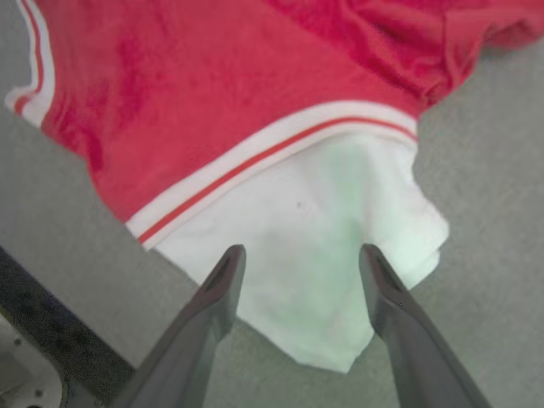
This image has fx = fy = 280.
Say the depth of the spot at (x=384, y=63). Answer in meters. 0.128
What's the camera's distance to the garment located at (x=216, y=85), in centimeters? 13.9
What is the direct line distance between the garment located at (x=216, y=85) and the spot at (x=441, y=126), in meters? 0.129
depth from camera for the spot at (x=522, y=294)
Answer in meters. 0.152
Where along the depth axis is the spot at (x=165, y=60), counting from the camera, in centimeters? 14.3
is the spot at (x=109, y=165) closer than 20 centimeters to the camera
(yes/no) yes
